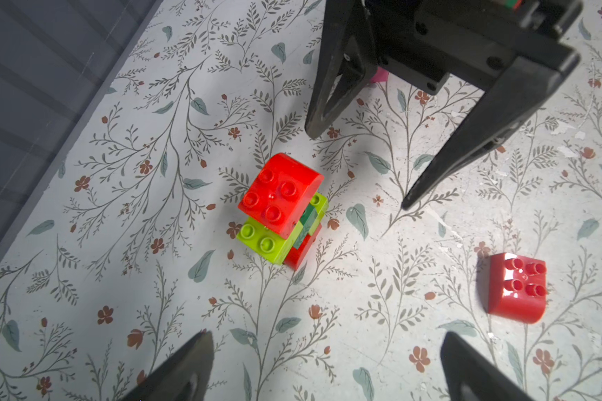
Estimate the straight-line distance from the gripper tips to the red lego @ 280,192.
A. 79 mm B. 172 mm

A

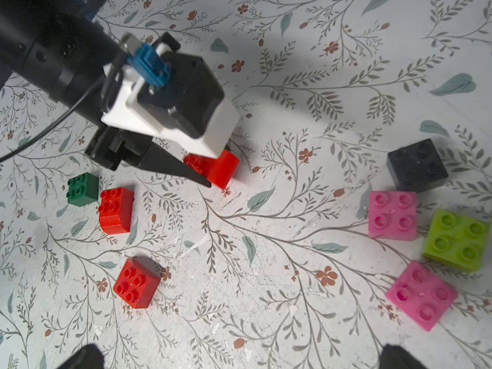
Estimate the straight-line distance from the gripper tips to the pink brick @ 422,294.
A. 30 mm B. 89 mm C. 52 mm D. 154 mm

D

